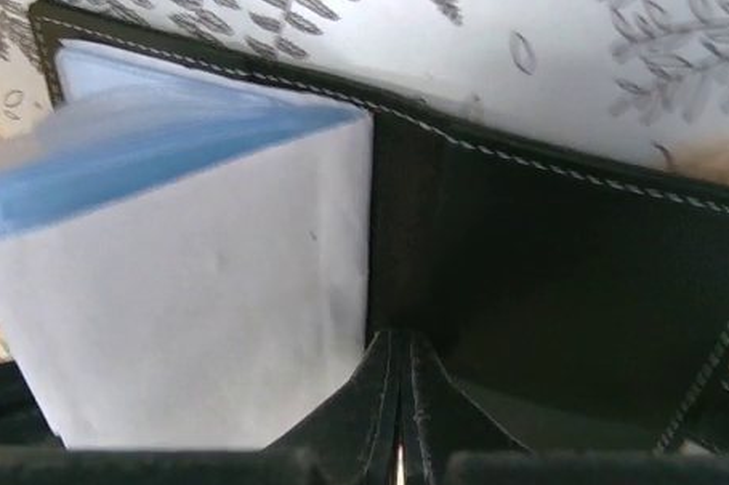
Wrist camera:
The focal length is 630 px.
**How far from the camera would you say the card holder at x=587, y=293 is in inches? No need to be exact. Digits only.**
5

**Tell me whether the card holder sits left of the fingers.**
No.

